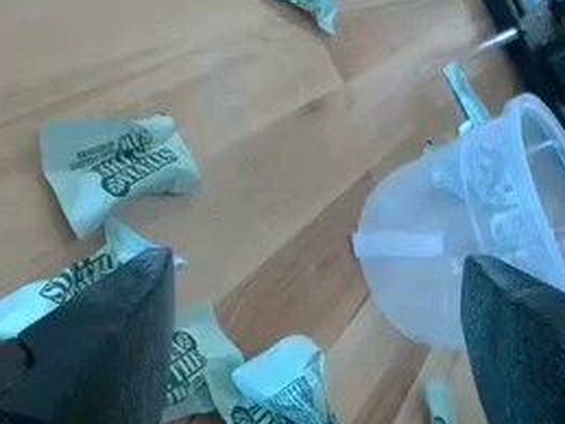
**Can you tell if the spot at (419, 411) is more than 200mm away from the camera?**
Yes.

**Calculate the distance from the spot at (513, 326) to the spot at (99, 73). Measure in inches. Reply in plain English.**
The 3D distance between the spot at (513, 326) and the spot at (99, 73) comes to 6.8in.

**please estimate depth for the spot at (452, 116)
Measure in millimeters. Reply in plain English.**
Along the camera's viewing axis, the spot at (452, 116) is 487mm out.

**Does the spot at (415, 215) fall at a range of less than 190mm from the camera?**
No.

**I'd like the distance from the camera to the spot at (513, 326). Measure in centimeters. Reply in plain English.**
Relative to the camera, the spot at (513, 326) sits at a depth of 9.1cm.

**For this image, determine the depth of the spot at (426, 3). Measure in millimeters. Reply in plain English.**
The distance from the camera to the spot at (426, 3) is 527mm.

